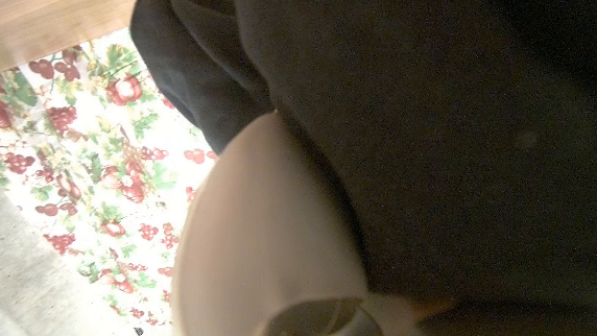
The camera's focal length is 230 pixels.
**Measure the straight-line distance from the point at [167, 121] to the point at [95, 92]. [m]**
0.156 metres.

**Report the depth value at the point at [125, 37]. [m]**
0.491 metres.

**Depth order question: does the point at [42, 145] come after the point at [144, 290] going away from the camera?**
No.

